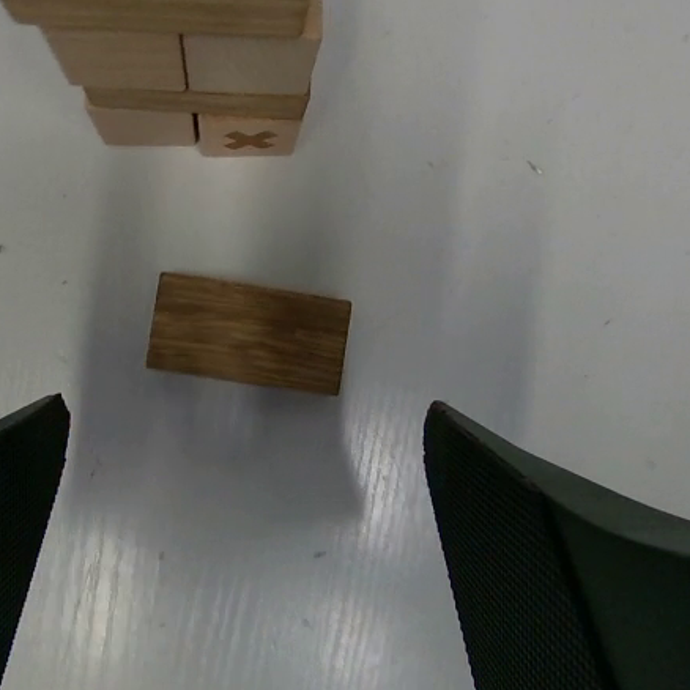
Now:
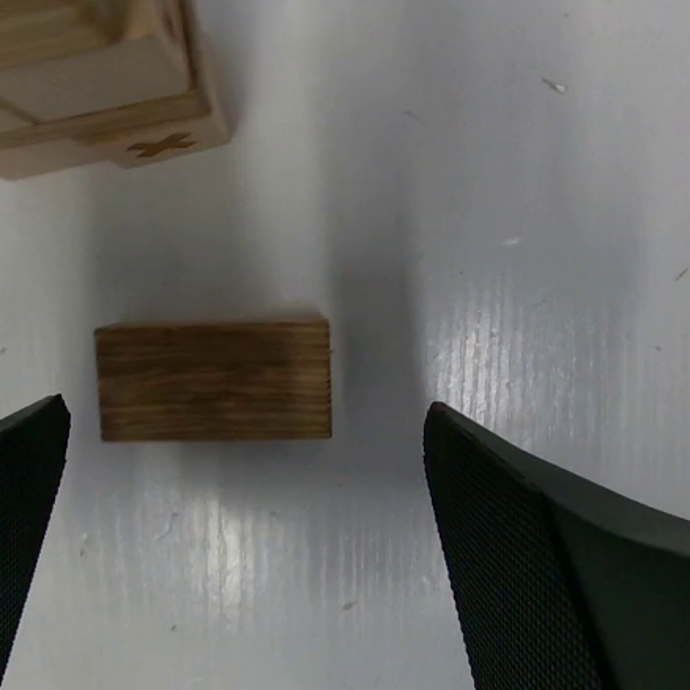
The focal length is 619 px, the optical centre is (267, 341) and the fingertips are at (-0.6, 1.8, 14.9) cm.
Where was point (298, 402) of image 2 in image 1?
[317, 361]
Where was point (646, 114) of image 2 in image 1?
[594, 203]
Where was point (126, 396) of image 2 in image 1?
[176, 331]
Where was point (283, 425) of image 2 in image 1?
[301, 378]
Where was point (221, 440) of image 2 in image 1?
[248, 383]
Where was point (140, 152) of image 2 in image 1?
[230, 141]
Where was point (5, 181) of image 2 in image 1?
[102, 144]
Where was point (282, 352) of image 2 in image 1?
[312, 318]
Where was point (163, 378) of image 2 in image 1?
[210, 322]
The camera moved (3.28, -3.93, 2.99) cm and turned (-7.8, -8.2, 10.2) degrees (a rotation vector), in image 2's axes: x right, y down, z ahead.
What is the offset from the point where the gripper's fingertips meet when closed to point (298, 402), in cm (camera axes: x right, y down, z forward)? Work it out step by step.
Same point in image 1: (317, 361)
Lens distortion: small
With the camera's turn undone = (317, 361) rotated by (7.8, 8.2, -10.2) degrees = (403, 259)
Disparity in y = 259 - 402 = -143 px
Pixels from centre = 259 - 341 = -82 px
Depth = (focal length * move down - pixels from centre * move ahead) / disparity = (619 * (-3.93) - (-82) * 2.99) / (-143) = (-2432.67 - (-245.18)) / (-143) = -2187.49 / (-143) = 15.3 cm
Right of the camera = (x - centre x) * depth / focal length = (298 - 267) * 15.3 / 619 = 0.8 cm
Down from the camera = (y - centre y) * depth / focal length = (402 - 341) * 15.3 / 619 = 1.5 cm
From the fingertips = (right, down, depth) - fingertips = (0.8, 1.5, 15.3) - (-0.6, 1.8, 14.9) = (1.4, -0.3, 0.4) cm
Between the fingers? yes
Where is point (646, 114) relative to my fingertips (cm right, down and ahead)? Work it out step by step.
Same point in image 1: (594, 203)
Lens distortion: small
With the camera's turn undone = (594, 203) rotated by (7.8, 8.2, -10.2) degrees = (695, 20)
Disparity in y = 20 - 114 = -94 px
Pixels from centre = 20 - 341 = -321 px
Depth = (focal length * move down - pixels from centre * move ahead) / disparity = (619 * (-3.93) - (-321) * 2.99) / (-94) = (-2432.67 - (-959.79)) / (-94) = -1472.88 / (-94) = 15.7 cm
Right of the camera ~ 9.8 cm
Down from the camera ~ -5.8 cm
From the fingertips = (right, down, depth) - fingertips = (9.8, -5.8, 15.7) - (-0.6, 1.8, 14.9) = (10.4, -7.6, 0.8) cm
Between the fingers? no
